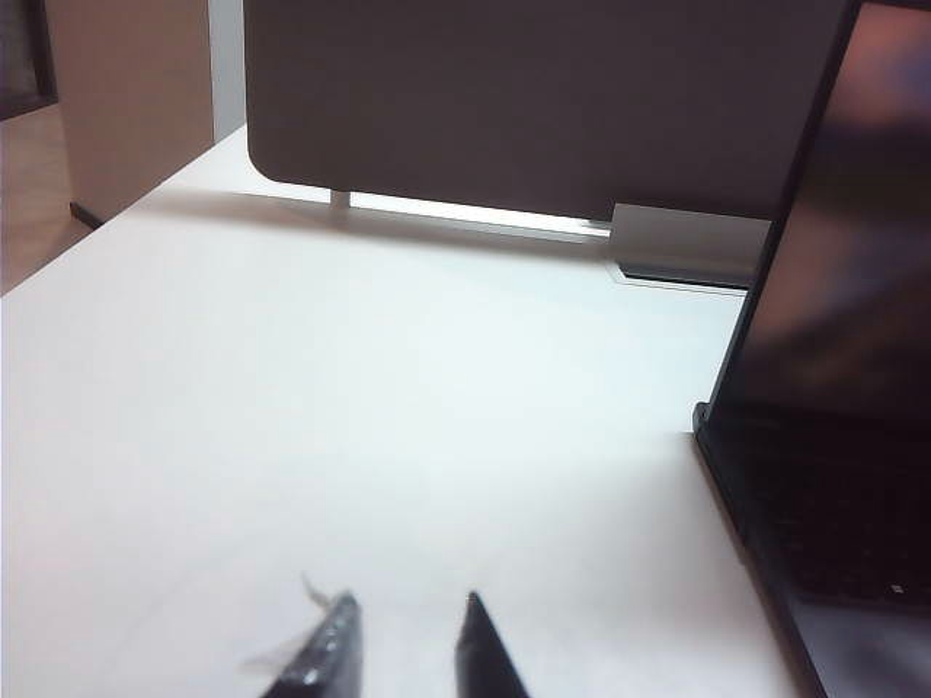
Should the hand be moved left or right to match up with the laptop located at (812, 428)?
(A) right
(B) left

A

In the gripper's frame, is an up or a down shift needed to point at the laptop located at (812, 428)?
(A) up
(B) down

B

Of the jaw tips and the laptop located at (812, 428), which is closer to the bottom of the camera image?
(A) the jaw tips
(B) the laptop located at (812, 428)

A

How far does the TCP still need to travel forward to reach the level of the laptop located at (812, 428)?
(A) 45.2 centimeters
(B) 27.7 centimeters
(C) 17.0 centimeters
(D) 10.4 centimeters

B

